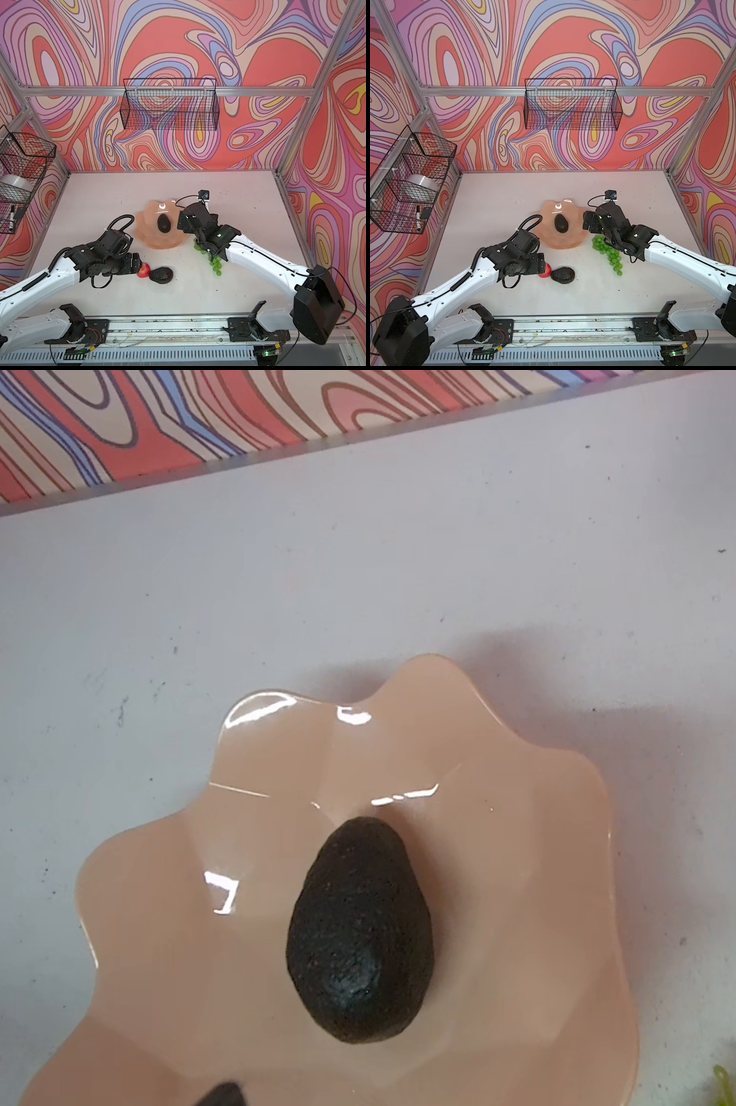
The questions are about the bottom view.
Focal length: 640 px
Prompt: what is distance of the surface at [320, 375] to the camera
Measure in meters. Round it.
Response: Roughly 0.53 m from the viewpoint.

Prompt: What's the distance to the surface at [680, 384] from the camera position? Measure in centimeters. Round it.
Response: Somewhere near 40 cm.

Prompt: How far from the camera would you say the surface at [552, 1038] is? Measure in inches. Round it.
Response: The camera is 9 in from the surface at [552, 1038].

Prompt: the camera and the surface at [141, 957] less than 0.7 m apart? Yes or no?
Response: yes

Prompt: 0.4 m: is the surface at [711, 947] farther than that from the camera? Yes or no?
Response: no

